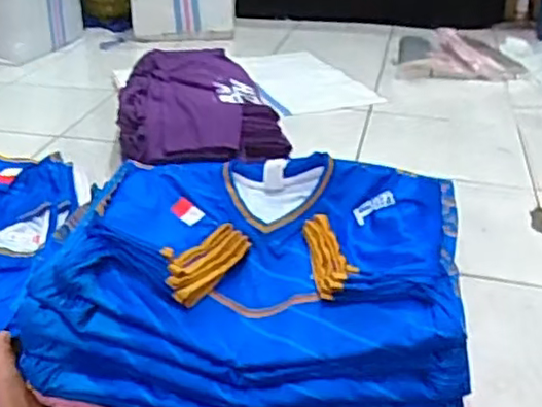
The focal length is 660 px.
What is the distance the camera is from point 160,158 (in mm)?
1429

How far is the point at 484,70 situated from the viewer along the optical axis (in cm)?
237.7

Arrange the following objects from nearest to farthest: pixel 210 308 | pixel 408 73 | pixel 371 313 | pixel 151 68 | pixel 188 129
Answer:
1. pixel 371 313
2. pixel 210 308
3. pixel 188 129
4. pixel 151 68
5. pixel 408 73

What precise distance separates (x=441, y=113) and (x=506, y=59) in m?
0.659

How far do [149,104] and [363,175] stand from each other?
2.274ft

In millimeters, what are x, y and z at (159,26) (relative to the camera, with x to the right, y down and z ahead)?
(-487, -772, 2850)

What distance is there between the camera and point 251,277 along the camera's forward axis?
865 mm

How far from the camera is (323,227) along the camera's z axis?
888 millimetres

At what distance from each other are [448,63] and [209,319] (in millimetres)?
1783

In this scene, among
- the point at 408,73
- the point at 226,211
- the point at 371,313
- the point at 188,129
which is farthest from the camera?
the point at 408,73

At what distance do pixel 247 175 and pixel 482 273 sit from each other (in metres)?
0.535

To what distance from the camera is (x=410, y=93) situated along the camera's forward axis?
7.017 feet

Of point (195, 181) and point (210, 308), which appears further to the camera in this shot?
point (195, 181)

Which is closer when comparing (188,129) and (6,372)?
(6,372)

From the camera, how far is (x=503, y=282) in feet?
4.126

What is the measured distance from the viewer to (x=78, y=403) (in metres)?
0.789

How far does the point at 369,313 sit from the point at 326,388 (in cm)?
10.0

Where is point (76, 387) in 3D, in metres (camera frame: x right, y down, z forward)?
(-0.230, 0.218, 0.764)

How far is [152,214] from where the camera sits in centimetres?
91.1

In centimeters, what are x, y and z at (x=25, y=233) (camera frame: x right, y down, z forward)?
(-42.3, 5.1, 110.2)

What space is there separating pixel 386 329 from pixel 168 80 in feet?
3.984

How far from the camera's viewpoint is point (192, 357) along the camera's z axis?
779 mm

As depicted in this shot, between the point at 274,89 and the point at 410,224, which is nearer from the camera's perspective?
the point at 410,224
